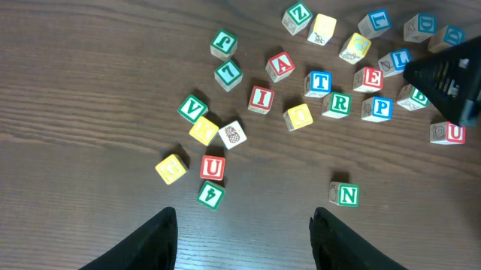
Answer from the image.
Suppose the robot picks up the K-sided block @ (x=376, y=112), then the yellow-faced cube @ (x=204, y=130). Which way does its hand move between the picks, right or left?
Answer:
left
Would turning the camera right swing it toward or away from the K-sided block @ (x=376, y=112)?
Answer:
toward
